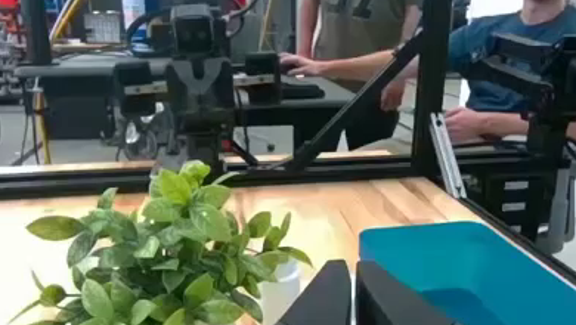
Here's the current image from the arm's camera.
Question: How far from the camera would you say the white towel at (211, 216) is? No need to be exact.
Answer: I can't answer that: there isn't a white towel in the photo.

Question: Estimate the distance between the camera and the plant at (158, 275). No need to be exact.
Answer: 269 mm

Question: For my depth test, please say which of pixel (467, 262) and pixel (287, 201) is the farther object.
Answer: pixel (287, 201)

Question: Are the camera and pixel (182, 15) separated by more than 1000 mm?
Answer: nope

